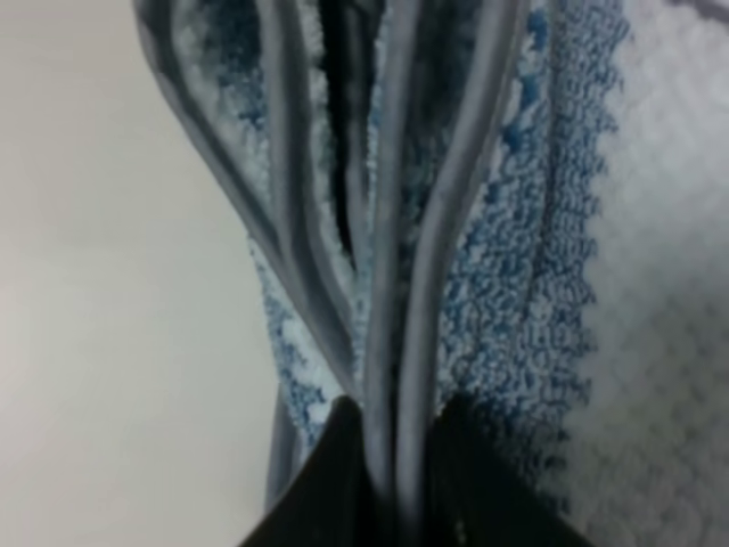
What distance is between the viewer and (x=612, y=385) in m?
0.131

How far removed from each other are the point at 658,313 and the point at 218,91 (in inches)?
3.54

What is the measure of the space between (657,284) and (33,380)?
0.545 feet

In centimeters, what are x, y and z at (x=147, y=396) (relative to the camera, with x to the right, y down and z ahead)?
(-6.5, 3.4, 20.2)

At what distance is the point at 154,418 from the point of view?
20.2cm

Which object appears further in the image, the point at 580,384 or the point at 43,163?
the point at 43,163

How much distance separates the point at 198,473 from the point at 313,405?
103mm

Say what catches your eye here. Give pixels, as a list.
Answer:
- bunched grey hems [394,375]

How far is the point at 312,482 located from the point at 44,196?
14.5 cm

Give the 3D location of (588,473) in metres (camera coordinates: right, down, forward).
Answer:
(0.041, 0.036, 0.130)

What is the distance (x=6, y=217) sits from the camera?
0.198 meters

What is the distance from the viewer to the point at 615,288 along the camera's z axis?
0.431 ft

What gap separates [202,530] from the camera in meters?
0.203

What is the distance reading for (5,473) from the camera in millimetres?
197

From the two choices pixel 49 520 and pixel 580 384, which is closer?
pixel 580 384

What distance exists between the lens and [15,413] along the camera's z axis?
19.7cm

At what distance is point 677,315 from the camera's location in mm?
133
